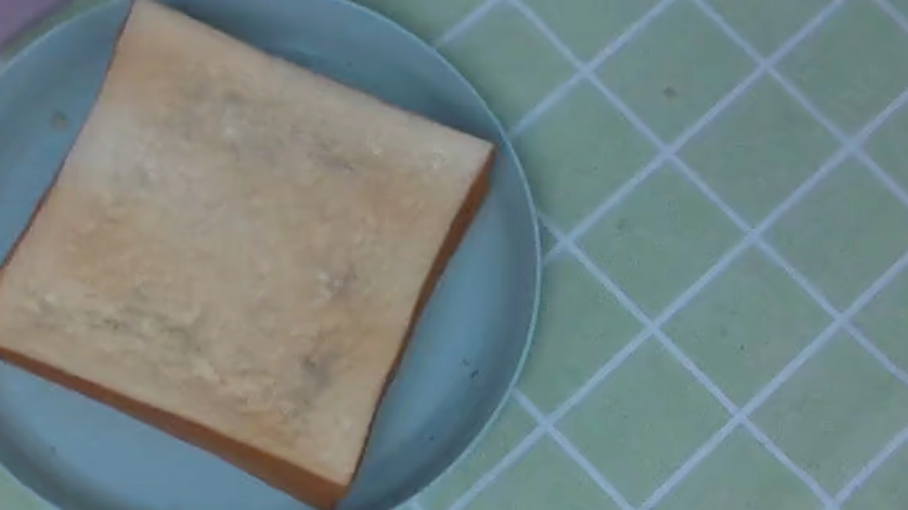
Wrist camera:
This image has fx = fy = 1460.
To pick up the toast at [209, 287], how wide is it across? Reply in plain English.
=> About 11.6 cm, judging by the image.
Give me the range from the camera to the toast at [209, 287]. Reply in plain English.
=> It's about 43.1 cm away.
